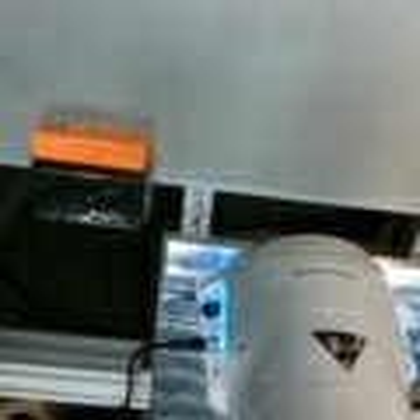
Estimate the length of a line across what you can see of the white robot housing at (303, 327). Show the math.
Real size ≈ 11.9 cm
Opposite edges: (232, 327), (397, 327)
Size in pixels = 397 - 232 = 165 px
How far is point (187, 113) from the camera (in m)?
0.275
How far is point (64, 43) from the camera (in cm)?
26.0
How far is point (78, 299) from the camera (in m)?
0.858
